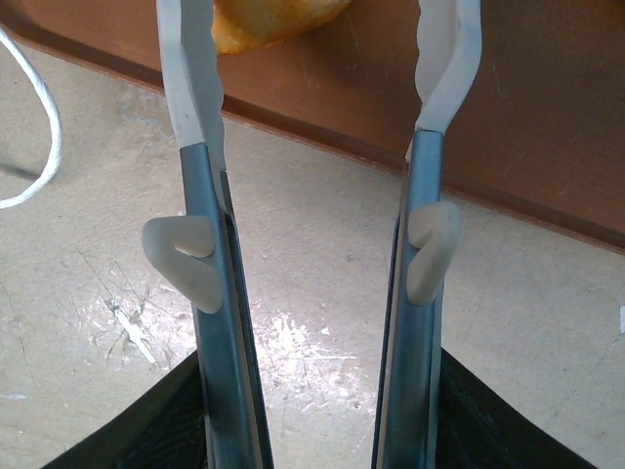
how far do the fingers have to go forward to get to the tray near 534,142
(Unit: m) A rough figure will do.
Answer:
Roughly 0.10 m.
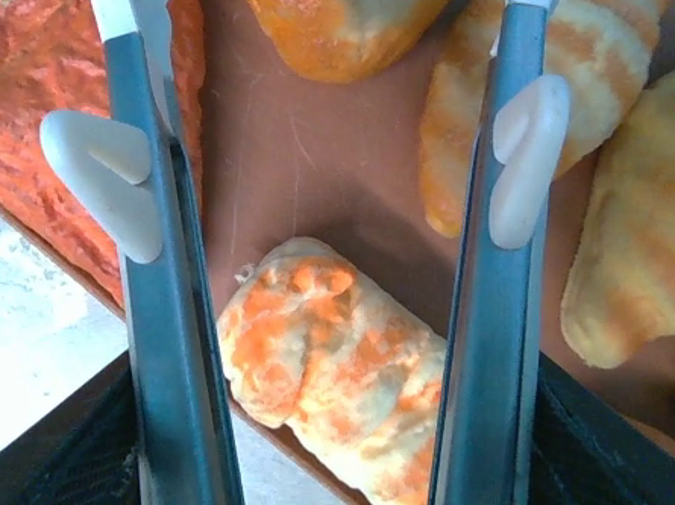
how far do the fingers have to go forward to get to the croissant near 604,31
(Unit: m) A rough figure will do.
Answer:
Roughly 0.12 m.
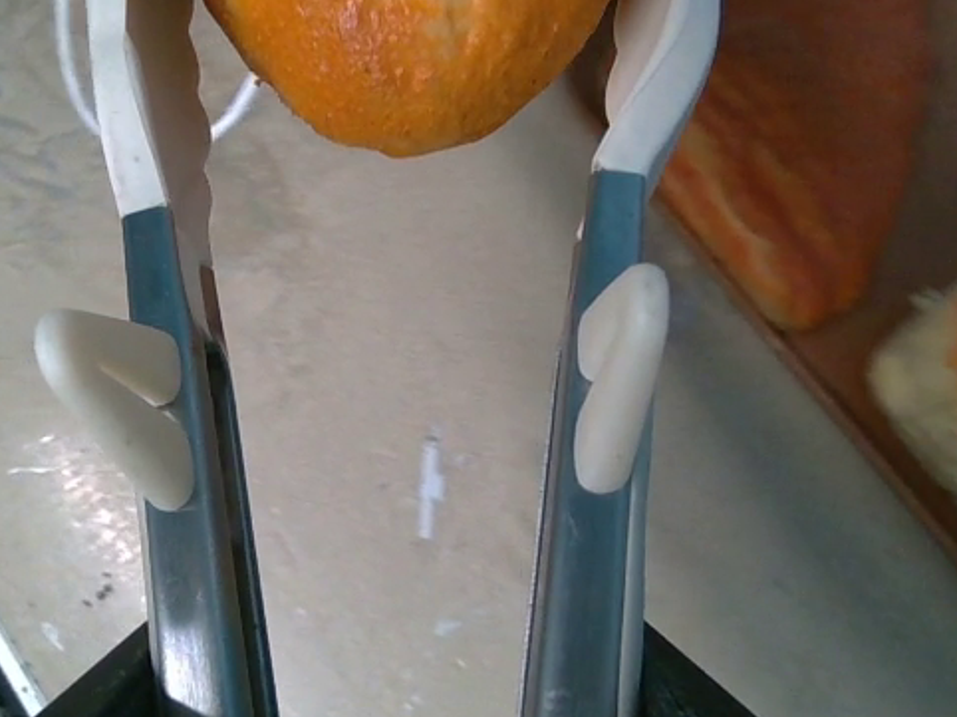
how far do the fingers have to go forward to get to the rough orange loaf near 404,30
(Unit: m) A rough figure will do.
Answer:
Roughly 0.05 m.
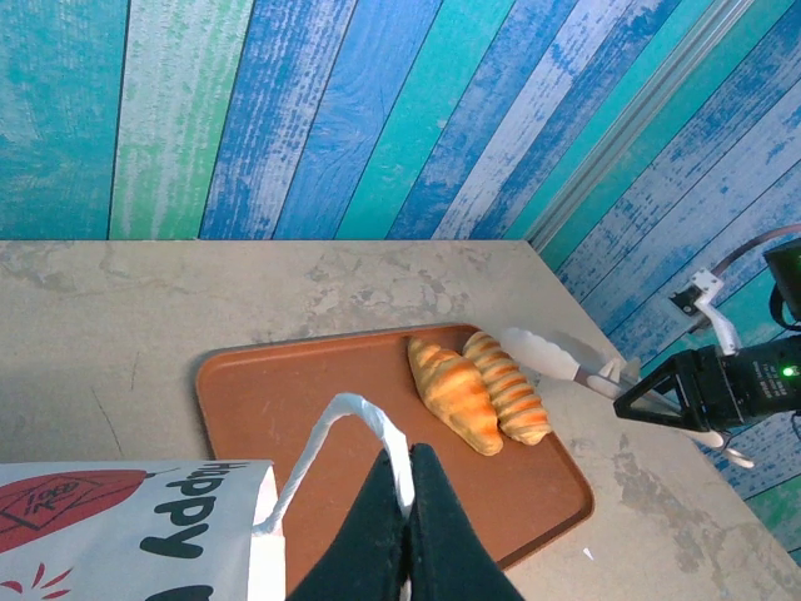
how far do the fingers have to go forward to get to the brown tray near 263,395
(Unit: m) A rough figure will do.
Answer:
Roughly 0.29 m.
